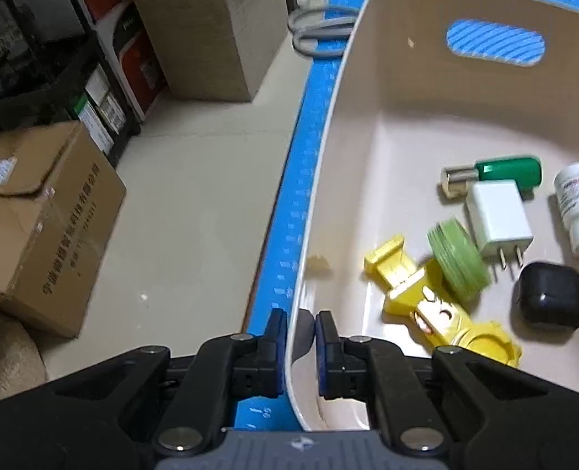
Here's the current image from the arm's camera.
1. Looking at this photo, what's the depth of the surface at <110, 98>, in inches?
35.6 inches
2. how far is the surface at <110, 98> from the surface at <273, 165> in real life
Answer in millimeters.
444 millimeters
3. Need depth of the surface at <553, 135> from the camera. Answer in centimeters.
28.6 centimeters
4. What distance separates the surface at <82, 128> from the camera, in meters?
0.735 meters
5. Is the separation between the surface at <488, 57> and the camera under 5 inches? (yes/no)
No
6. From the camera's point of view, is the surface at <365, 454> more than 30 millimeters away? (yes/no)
Yes
